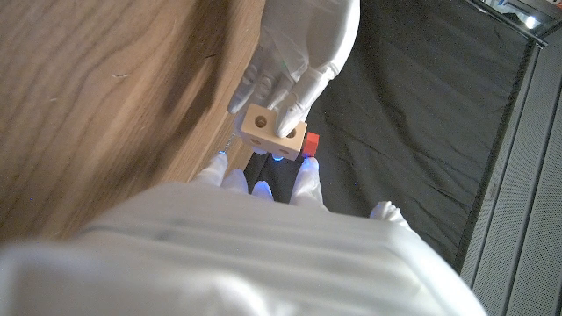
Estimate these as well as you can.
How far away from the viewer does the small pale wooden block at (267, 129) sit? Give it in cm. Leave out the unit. 19.2
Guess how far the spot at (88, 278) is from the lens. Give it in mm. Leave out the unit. 49
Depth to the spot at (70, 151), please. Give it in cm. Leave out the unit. 14.3
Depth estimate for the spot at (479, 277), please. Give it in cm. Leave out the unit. 118.7
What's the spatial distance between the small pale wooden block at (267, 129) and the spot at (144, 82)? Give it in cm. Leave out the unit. 11.5
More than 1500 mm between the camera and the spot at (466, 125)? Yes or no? no
